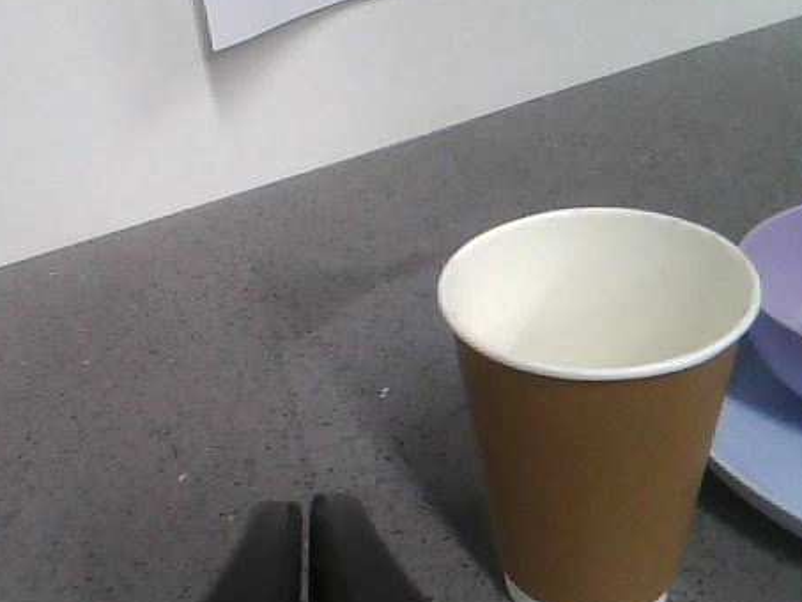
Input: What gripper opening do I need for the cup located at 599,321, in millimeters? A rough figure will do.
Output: The cup located at 599,321: about 70 mm.
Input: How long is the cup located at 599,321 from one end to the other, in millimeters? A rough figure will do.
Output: Probably 136 mm.
